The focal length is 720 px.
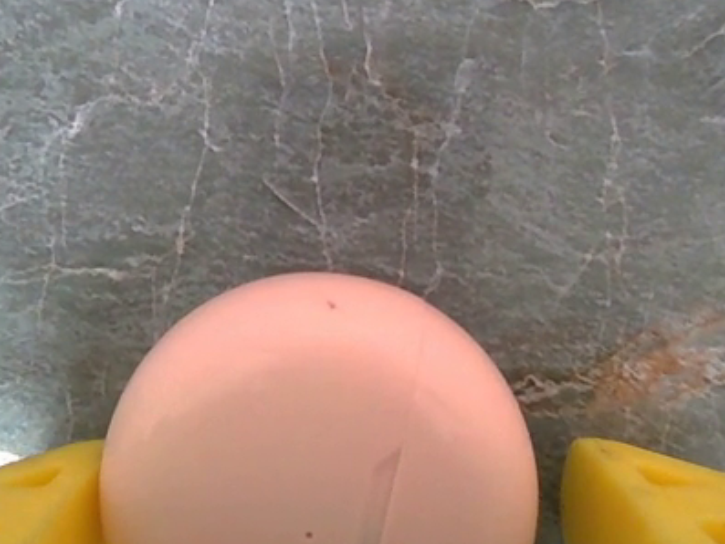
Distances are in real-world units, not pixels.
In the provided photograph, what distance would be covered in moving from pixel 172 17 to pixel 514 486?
6.8 centimetres

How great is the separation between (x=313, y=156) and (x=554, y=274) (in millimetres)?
34

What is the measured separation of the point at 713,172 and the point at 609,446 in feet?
0.119

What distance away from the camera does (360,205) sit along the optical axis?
0.296ft

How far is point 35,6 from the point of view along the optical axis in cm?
8.6

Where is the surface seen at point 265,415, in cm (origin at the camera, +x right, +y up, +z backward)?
(-1.0, -1.5, -7.5)

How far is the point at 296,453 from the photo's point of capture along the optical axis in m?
0.075

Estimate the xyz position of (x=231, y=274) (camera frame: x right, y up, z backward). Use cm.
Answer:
(-1.7, 0.0, -9.2)

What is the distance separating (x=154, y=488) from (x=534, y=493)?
1.62 inches

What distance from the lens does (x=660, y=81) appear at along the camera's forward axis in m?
0.087

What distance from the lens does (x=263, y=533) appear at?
7.6 centimetres

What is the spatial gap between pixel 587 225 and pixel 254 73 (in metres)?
0.046

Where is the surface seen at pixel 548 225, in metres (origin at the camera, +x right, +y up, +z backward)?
(0.023, 0.006, -0.091)

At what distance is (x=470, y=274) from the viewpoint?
3.62 inches

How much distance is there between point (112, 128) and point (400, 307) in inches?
1.70

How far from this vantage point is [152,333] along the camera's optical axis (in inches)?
3.69

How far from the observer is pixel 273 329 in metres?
0.077

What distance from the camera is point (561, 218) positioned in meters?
0.090
